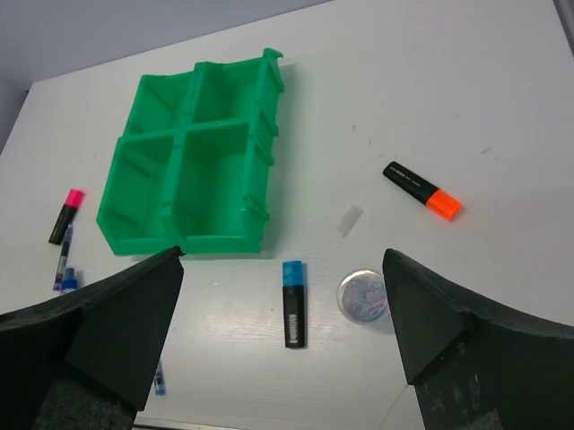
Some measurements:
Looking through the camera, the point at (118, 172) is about 53 cm away.
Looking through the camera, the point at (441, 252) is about 41 cm away.
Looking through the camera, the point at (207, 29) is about 71 cm away.
